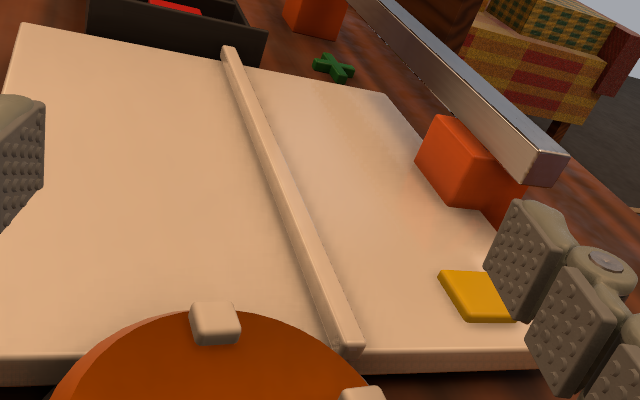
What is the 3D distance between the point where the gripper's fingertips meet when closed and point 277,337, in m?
0.063

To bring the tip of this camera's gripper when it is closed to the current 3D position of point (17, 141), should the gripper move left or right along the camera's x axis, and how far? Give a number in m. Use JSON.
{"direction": "left", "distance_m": 0.054}

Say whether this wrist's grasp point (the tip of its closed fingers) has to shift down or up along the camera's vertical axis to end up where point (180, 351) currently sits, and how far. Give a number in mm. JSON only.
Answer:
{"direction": "down", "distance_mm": 47}

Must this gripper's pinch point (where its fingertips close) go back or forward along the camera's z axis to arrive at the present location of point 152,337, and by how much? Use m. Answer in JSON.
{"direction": "forward", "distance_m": 0.026}

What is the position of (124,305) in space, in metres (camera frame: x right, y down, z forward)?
(-0.067, 0.036, 0.201)

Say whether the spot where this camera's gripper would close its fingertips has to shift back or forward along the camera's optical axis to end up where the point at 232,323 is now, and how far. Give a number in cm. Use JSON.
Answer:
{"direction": "forward", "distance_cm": 3.2}

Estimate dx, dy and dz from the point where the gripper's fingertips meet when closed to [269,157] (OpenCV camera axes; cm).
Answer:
(-1.7, -1.9, 15.0)

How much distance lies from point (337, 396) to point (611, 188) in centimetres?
299.8

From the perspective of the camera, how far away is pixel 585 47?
8.879 ft

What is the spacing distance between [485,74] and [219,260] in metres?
2.483

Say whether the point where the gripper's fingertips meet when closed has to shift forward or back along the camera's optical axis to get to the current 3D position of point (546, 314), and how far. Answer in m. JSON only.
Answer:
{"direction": "back", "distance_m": 0.019}

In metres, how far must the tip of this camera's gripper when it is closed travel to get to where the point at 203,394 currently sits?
0.063

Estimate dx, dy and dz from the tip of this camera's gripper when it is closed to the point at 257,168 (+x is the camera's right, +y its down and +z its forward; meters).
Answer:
(-0.024, -0.014, 0.157)

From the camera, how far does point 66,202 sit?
0.235m

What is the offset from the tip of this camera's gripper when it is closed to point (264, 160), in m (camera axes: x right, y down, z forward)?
(-0.020, -0.018, 0.154)

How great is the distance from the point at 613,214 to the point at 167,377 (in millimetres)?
425

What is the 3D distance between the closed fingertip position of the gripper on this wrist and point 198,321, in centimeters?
5.7

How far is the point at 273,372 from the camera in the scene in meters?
0.179

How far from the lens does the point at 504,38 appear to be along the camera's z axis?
96.52 inches

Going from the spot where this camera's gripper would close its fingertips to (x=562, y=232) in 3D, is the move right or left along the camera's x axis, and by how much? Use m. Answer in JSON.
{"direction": "right", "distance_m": 0.067}
